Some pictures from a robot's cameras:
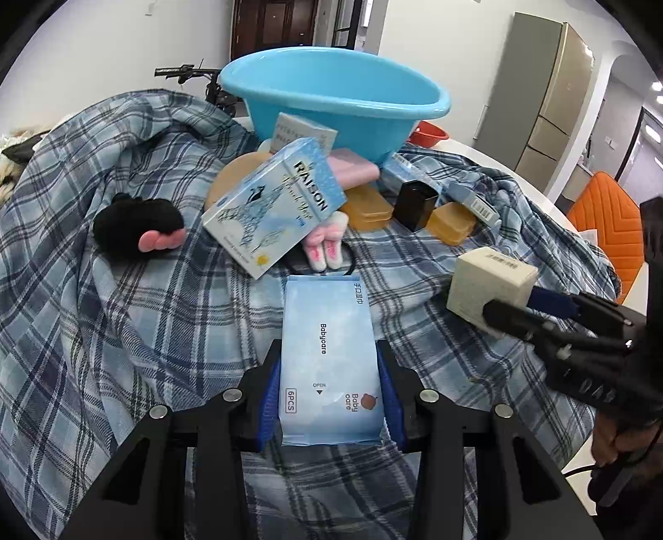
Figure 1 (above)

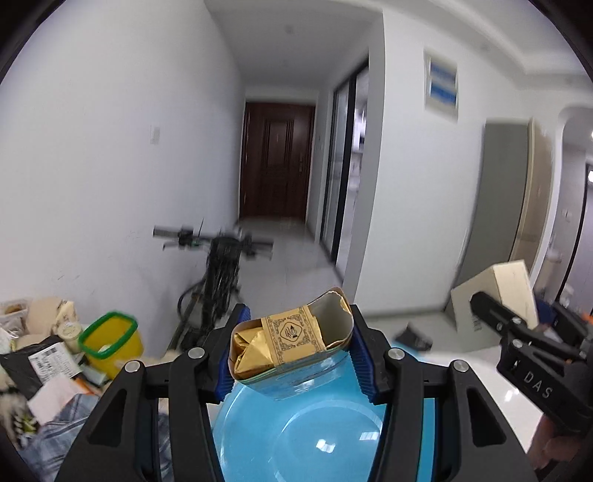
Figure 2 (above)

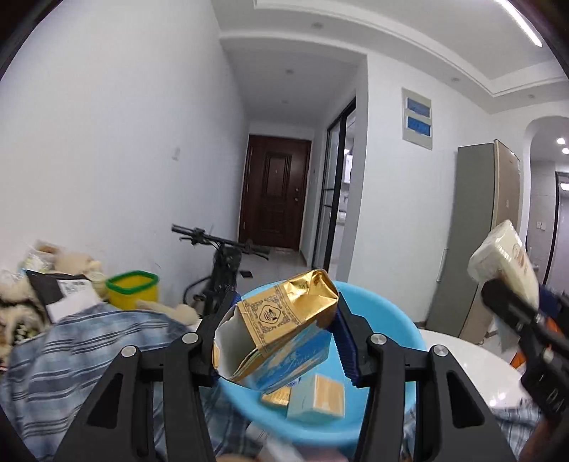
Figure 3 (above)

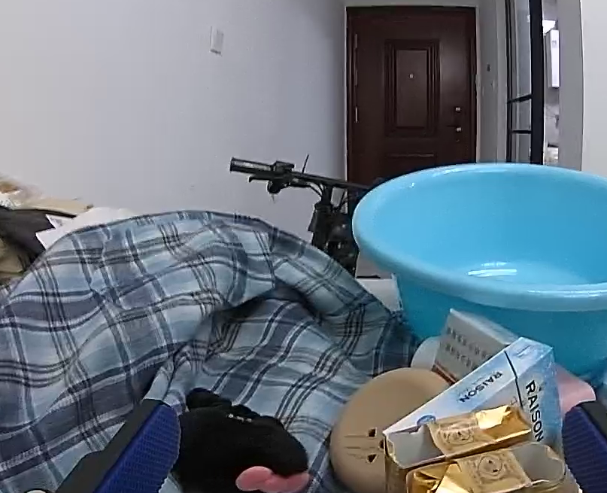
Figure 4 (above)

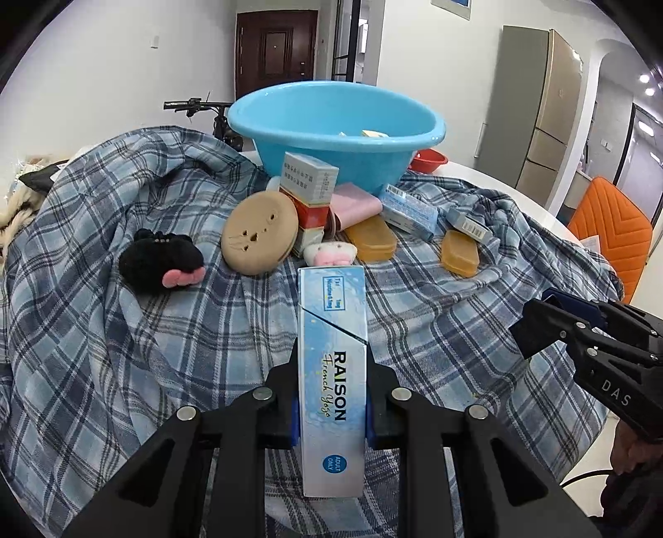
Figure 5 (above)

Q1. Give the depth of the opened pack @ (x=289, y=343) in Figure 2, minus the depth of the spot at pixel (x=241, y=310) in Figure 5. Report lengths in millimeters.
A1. -114

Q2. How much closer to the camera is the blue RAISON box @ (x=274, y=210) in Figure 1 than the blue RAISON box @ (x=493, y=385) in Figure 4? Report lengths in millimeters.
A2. 26

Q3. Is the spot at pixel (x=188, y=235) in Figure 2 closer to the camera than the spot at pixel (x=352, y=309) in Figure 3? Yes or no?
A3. no

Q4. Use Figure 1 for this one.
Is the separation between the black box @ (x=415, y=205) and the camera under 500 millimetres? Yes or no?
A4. yes

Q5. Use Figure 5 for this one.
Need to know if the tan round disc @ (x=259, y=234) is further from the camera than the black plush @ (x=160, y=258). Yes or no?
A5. yes

